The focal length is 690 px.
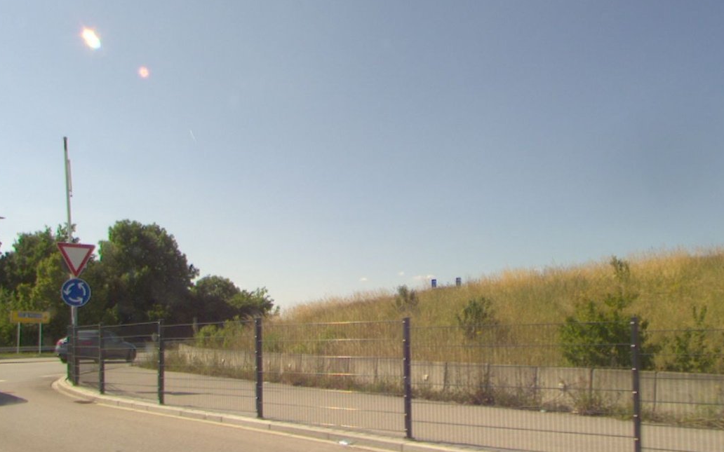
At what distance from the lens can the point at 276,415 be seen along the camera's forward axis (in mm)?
10078

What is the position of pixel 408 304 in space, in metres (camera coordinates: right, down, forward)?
(1.63, 2.65, 23.92)

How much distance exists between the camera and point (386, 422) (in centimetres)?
955

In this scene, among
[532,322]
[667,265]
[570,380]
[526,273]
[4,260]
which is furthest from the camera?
[4,260]

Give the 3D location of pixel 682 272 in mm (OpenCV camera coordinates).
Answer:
(9438, 1328, 20247)

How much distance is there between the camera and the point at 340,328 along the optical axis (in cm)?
2297

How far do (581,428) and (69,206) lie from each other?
1338cm

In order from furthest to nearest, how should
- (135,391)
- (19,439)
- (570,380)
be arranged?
1. (135,391)
2. (570,380)
3. (19,439)

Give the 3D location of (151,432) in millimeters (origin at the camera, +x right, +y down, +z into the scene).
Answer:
(-2632, 2482, 8374)

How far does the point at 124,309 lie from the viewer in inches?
2693

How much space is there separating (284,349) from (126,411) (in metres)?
9.60

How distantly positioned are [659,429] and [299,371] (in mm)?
9174

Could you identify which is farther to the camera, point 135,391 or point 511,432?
point 135,391

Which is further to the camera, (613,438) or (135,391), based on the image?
(135,391)

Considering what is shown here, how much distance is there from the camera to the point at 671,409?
10145 millimetres

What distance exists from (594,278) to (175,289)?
198 ft

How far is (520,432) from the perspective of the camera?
8808 millimetres

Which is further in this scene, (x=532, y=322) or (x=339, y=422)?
(x=532, y=322)

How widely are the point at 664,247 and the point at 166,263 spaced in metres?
59.0

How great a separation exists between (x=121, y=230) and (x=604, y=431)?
71411 millimetres

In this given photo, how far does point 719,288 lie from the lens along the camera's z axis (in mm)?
18949

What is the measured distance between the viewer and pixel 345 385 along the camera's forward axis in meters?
14.8

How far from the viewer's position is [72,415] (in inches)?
398
